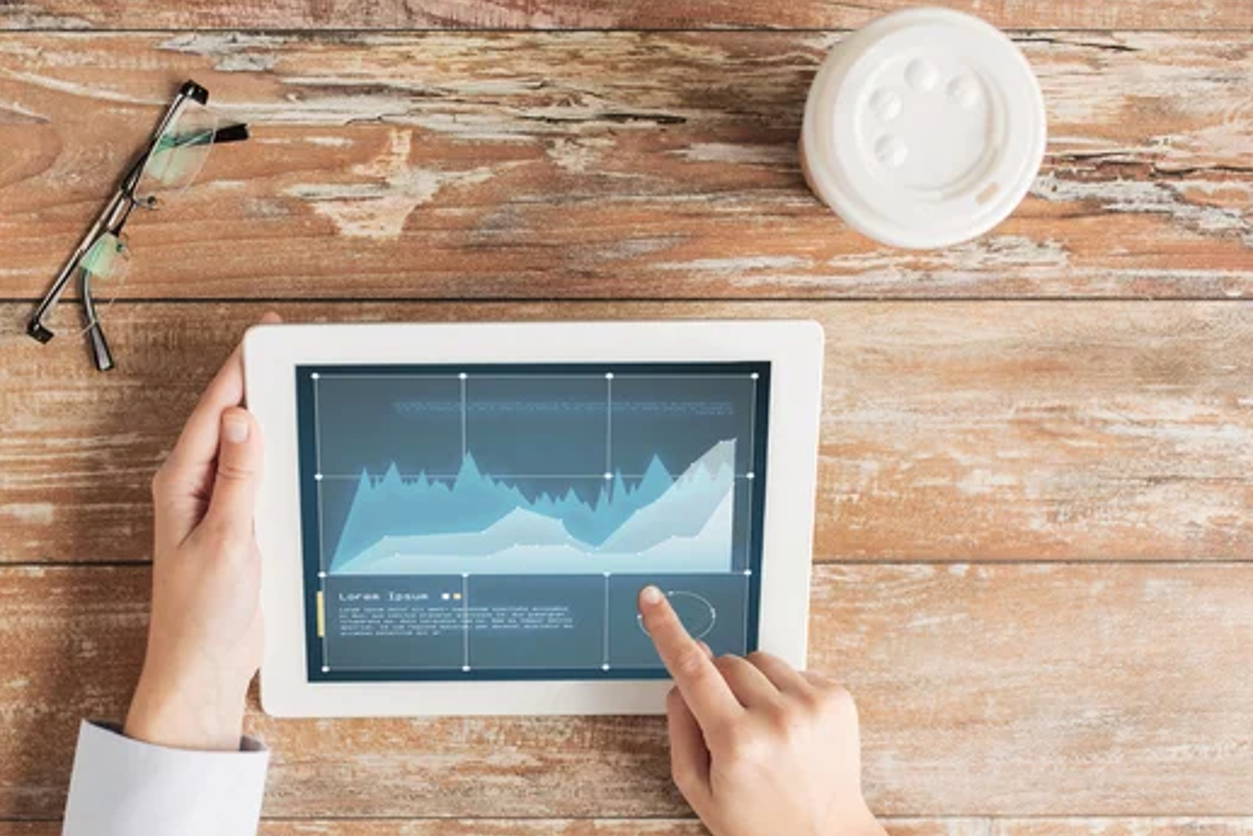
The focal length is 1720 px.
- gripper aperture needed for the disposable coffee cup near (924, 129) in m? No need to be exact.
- 0.09 m
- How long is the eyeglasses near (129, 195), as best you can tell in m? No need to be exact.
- 0.13 m
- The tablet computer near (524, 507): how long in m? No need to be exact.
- 0.24 m
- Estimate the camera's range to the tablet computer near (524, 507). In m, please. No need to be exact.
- 0.73 m
